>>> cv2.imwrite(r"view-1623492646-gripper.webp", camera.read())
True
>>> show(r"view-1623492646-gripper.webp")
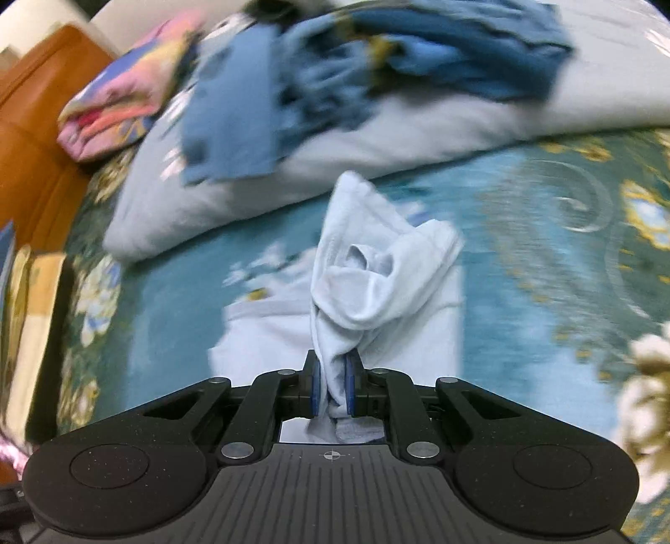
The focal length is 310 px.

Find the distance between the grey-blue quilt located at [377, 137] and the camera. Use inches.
Approx. 12.0 inches.
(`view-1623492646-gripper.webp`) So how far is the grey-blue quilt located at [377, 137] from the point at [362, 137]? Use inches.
Approx. 0.6 inches.
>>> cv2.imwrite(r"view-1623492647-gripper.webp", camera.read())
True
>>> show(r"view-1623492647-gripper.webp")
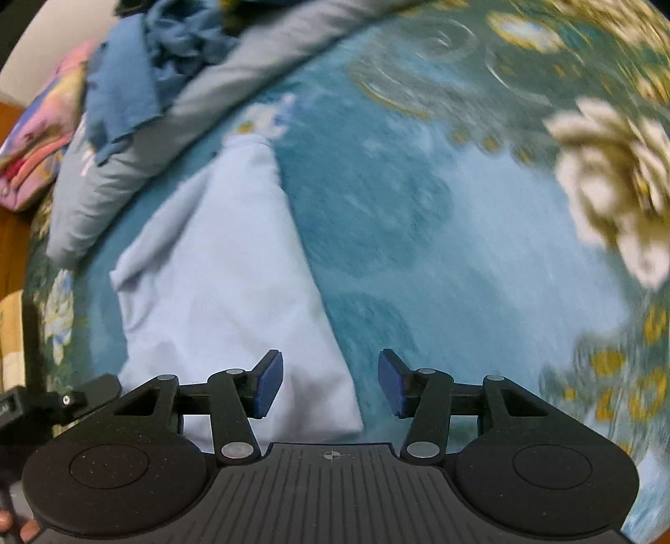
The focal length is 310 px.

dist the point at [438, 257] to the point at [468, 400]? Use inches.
Approx. 5.2 inches.
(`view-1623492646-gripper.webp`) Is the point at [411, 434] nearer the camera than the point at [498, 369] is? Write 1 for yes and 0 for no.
1
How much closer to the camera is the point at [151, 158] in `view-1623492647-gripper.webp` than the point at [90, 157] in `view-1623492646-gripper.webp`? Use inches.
15.6 inches.
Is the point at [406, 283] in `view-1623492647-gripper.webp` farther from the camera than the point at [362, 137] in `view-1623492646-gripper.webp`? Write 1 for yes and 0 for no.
0
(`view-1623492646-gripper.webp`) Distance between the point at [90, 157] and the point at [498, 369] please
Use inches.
Approx. 45.5 inches.
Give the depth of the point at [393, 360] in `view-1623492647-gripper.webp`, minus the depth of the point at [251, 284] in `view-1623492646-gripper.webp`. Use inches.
-9.4 inches.
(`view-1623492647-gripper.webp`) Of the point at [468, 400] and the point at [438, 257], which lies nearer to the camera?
The point at [468, 400].
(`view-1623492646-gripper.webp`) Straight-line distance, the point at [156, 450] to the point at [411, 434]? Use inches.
Approx. 2.2 inches.
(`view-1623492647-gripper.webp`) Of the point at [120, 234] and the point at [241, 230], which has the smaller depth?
The point at [241, 230].
